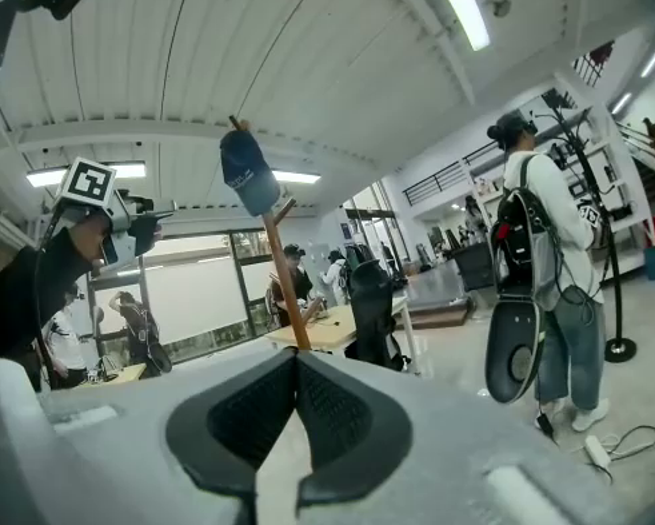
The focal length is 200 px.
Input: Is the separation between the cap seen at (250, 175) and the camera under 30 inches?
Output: Yes
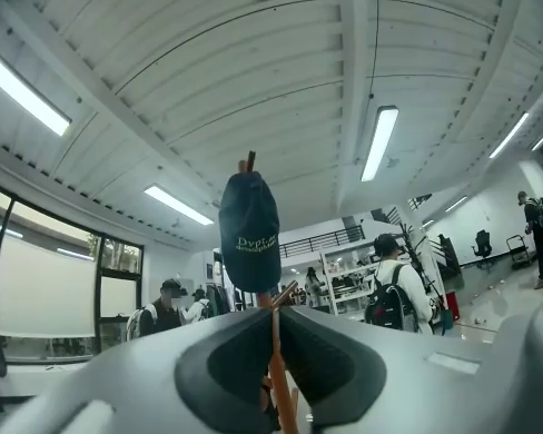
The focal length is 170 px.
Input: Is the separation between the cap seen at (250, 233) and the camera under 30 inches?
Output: Yes
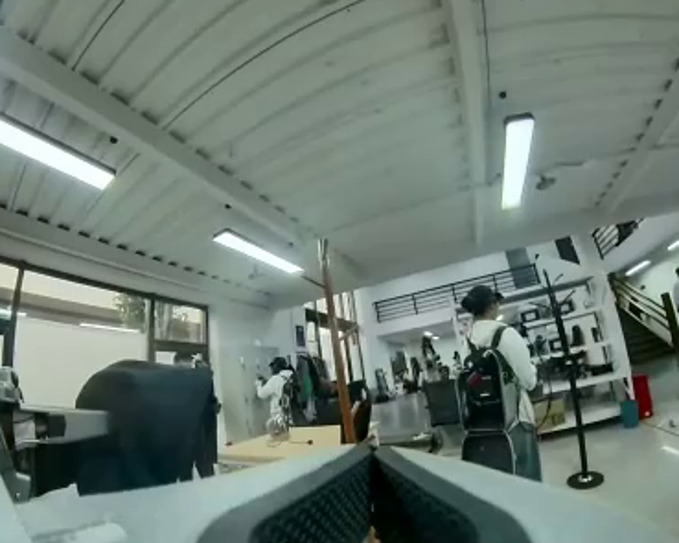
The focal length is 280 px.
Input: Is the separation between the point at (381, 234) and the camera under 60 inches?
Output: No
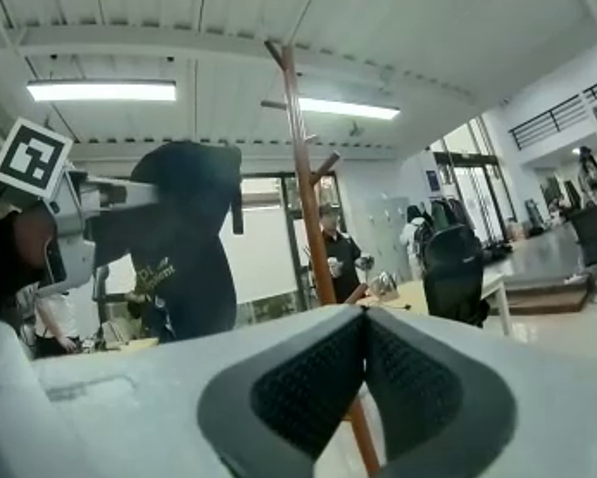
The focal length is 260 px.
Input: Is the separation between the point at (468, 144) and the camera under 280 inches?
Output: Yes
